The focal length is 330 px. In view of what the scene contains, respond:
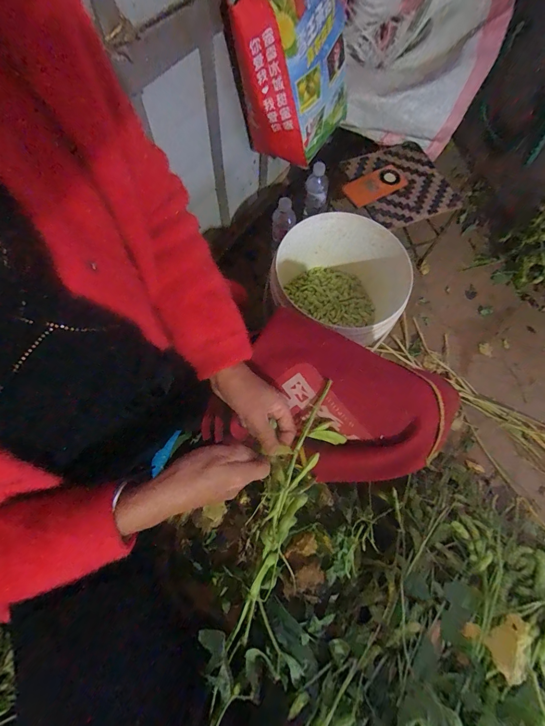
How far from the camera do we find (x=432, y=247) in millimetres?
920

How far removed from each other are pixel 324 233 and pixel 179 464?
594mm

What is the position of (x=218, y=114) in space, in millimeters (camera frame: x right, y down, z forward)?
(-104, -480, 644)

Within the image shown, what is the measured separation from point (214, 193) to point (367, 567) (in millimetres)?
794

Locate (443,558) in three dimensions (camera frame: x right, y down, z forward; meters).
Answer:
(0.257, 0.294, 0.502)

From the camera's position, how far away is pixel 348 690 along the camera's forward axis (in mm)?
385

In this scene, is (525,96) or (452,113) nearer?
(452,113)

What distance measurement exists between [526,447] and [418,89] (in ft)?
2.858

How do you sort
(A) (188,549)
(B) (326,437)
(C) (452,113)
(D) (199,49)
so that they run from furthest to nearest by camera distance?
(C) (452,113), (D) (199,49), (A) (188,549), (B) (326,437)

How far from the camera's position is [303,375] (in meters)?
0.404

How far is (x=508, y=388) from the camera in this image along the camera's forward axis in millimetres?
883

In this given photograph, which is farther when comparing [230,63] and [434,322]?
[434,322]

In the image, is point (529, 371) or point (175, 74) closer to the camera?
point (175, 74)

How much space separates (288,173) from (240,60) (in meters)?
0.365

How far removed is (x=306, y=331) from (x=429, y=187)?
621mm

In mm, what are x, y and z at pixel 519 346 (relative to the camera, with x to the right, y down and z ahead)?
(690, -46, 931)

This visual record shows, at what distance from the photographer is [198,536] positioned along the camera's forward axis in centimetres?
47.3

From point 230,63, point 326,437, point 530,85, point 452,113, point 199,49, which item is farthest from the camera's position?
point 530,85

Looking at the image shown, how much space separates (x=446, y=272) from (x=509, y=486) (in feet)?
1.970

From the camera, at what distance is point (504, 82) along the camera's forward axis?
36.22 inches

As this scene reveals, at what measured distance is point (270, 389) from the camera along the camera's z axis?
0.387 meters

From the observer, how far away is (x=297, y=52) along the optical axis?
21.90 inches

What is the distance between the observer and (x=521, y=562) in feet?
1.637
